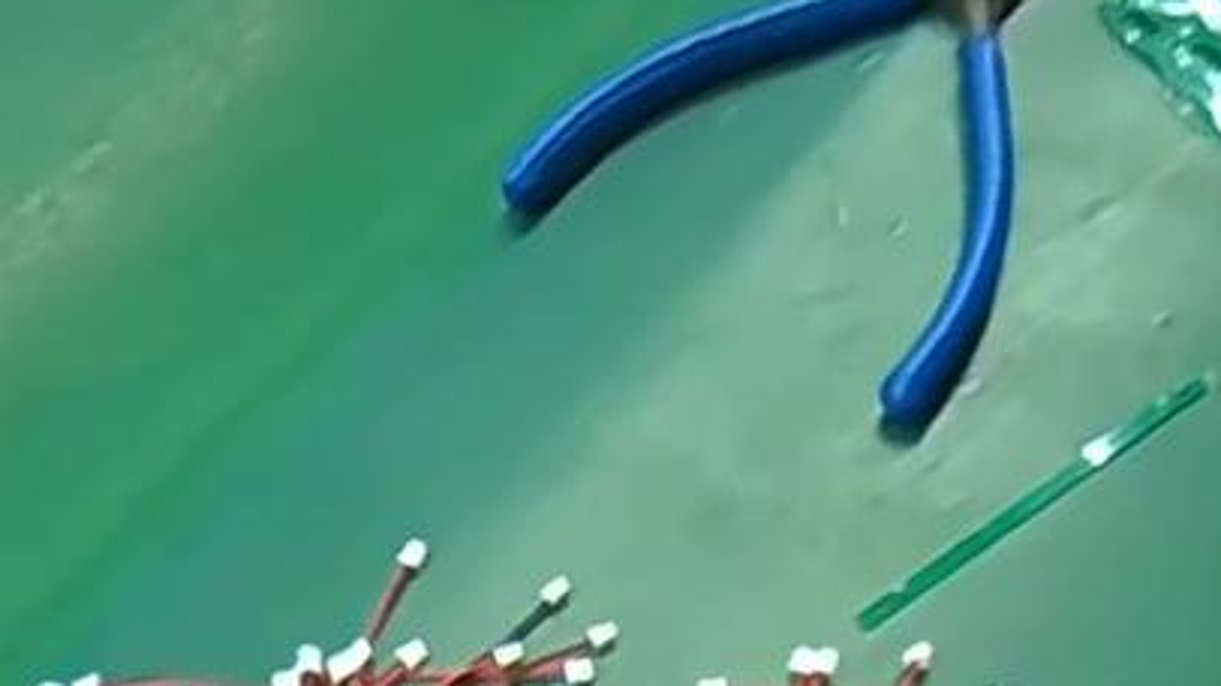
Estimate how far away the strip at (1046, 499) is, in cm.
36.6
